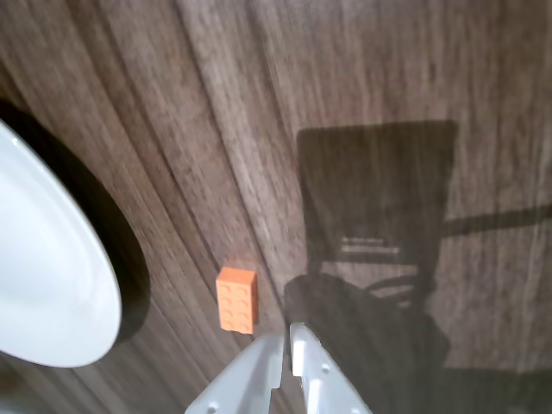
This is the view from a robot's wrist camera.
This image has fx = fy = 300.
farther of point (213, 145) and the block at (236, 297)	block at (236, 297)
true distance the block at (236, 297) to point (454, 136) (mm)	115
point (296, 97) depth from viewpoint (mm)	110
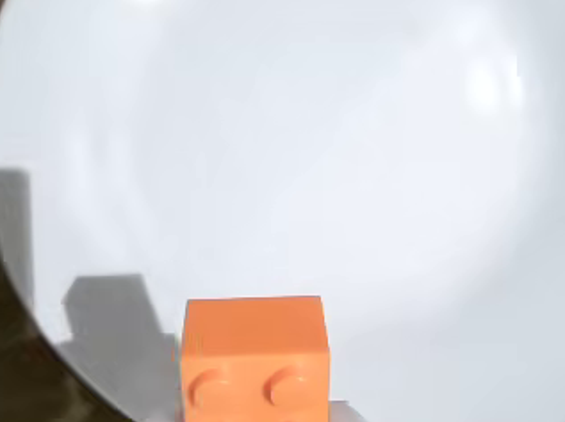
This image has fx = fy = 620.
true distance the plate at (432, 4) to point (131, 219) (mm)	104
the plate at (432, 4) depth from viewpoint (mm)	178
